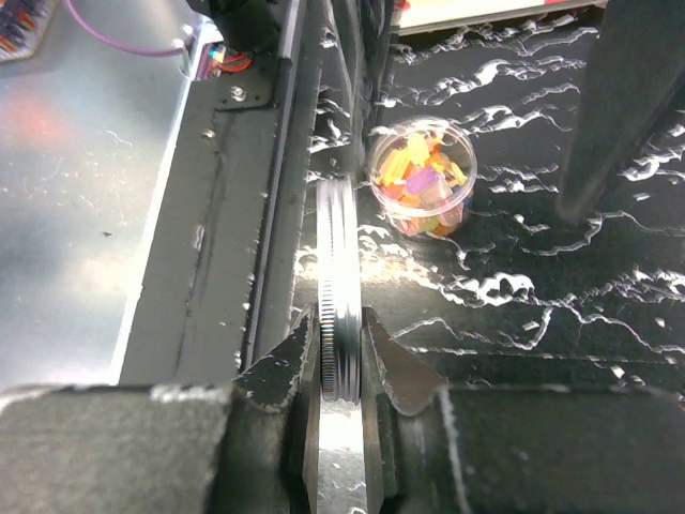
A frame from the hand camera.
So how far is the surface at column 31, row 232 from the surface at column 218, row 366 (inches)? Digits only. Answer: 11.7
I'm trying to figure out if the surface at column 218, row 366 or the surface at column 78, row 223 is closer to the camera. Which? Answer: surface at column 218, row 366
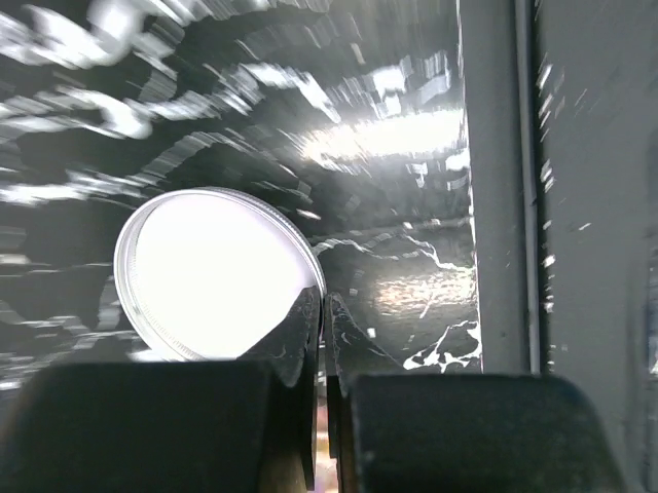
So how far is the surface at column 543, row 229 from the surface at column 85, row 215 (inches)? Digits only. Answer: 10.1
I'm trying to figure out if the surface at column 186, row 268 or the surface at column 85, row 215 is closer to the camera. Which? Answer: surface at column 186, row 268
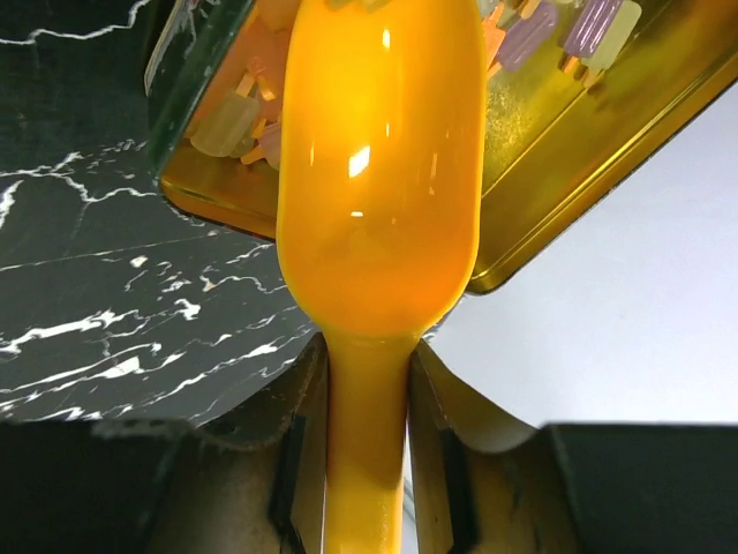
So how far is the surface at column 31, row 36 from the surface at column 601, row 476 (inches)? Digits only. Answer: 6.5
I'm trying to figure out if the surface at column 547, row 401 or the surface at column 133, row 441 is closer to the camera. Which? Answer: surface at column 133, row 441
